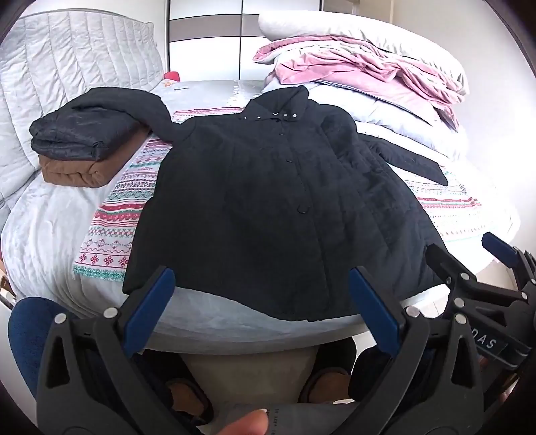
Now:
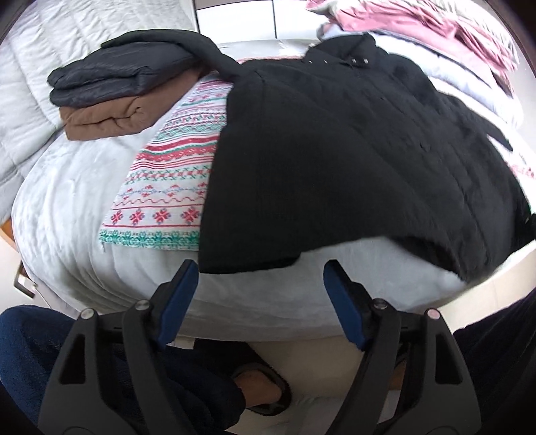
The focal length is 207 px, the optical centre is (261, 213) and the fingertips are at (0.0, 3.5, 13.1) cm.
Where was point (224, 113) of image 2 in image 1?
[155, 182]
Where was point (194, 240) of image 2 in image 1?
[125, 277]
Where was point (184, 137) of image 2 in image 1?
[126, 202]
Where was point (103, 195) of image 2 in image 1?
[73, 240]
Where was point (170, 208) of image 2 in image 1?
[113, 256]
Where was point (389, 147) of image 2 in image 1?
[261, 216]
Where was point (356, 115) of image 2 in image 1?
[248, 184]
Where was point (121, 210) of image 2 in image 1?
[85, 254]
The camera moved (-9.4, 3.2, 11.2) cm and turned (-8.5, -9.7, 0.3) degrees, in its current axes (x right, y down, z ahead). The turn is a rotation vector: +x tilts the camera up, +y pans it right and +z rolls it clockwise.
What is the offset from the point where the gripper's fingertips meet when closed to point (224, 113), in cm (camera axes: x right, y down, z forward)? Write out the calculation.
Same point in image 1: (155, 182)
Lens distortion: too large to triangulate
Depth ≈ 29.3 cm
Right of the camera ≈ -5.8 cm
Down from the camera ≈ -15.5 cm
Offset = (right, down, depth) − fingertips = (-5.8, -15.5, 29.3) − (0.0, 3.5, 13.1) = (-5.8, -19.0, 16.2) cm
If I closed now, would that point be between the fingertips? no
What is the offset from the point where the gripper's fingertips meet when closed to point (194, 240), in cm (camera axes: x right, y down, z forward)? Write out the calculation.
Same point in image 1: (125, 277)
Lens distortion: too large to triangulate
Depth ≈ 16.9 cm
Right of the camera ≈ -5.7 cm
Down from the camera ≈ 2.3 cm
Offset = (right, down, depth) − fingertips = (-5.7, 2.3, 16.9) − (0.0, 3.5, 13.1) = (-5.7, -1.2, 3.8) cm
If I closed now, would that point be between the fingertips? no
